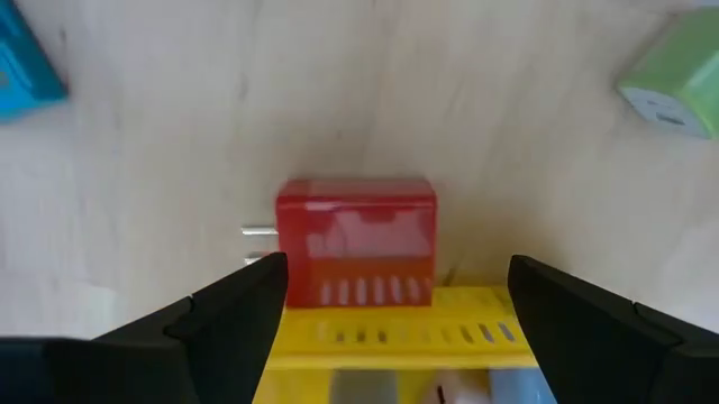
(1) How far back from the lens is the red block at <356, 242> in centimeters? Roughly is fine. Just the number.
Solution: 13
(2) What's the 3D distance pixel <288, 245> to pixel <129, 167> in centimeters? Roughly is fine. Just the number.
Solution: 8
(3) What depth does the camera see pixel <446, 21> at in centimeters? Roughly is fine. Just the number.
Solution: 13
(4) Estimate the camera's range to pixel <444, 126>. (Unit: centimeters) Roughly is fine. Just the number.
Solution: 14
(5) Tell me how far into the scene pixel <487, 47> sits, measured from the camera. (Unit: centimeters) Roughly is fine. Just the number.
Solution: 13
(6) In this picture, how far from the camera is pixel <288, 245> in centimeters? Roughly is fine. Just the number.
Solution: 13
